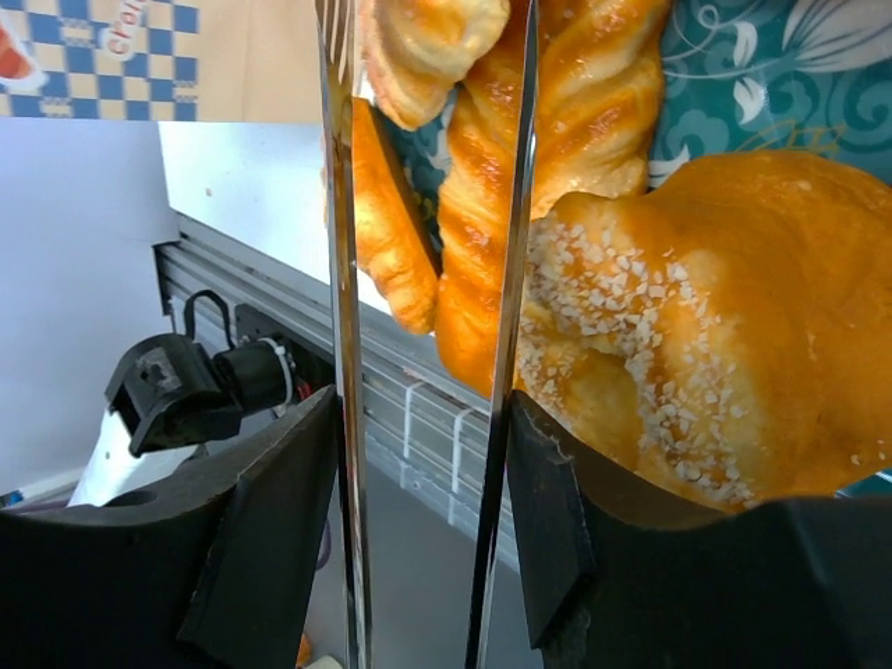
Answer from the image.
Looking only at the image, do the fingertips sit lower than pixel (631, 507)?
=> no
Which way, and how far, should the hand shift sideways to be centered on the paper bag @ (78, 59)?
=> left 16.5 centimetres
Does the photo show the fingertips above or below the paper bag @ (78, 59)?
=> below
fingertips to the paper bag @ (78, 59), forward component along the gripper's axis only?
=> ~17.7 centimetres
